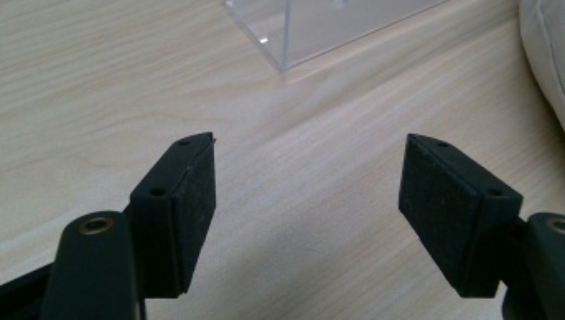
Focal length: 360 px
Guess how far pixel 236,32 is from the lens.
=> 19.2 centimetres
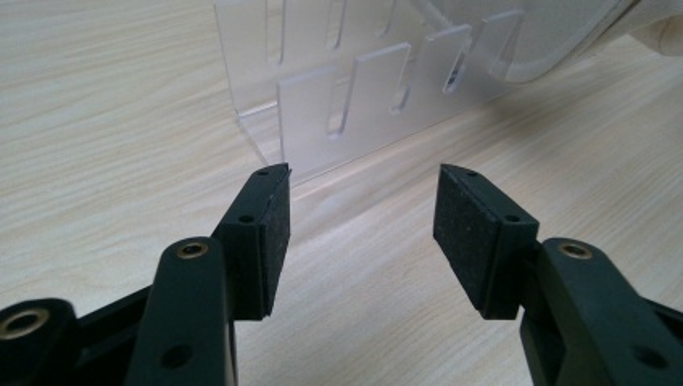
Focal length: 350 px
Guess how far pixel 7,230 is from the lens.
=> 16.0 centimetres
